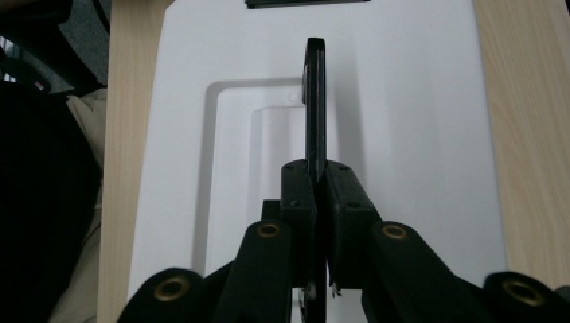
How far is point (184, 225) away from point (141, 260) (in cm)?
2.4

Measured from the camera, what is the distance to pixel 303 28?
0.16 meters

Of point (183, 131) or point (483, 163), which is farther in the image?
point (183, 131)

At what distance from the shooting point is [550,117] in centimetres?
34.7

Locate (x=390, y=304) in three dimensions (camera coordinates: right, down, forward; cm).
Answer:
(2.2, 3.0, 6.1)

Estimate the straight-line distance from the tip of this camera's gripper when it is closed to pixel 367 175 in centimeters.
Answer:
3.4

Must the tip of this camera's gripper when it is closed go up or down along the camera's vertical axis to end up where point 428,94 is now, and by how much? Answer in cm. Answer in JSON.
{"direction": "up", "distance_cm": 3.9}

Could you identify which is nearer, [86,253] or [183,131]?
[183,131]

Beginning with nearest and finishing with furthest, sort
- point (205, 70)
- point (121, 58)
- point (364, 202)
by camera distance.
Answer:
point (364, 202), point (205, 70), point (121, 58)

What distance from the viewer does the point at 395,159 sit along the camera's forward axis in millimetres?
128

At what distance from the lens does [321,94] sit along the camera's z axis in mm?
98

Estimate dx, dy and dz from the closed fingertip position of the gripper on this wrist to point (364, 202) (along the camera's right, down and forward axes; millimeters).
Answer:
(12, 2, -35)

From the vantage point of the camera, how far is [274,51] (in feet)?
0.53

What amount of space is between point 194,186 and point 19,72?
137.1cm

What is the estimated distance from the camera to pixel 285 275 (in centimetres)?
5.7

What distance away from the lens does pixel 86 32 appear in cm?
114.6

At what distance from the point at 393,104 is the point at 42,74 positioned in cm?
143.7

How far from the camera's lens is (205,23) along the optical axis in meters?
0.17

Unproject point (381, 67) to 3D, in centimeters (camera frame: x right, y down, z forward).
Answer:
(4.8, -4.7, 14.4)

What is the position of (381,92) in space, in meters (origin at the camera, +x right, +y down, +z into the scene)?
(0.047, -0.034, 0.141)

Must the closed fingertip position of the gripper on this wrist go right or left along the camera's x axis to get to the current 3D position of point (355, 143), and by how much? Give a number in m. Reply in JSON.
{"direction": "right", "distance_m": 0.025}

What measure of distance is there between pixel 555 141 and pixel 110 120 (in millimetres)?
546

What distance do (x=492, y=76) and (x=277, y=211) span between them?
1.298ft

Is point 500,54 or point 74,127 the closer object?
point 500,54

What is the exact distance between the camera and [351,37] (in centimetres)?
15.1

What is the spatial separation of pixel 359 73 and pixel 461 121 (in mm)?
52

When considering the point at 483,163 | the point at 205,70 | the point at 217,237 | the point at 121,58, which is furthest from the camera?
the point at 121,58
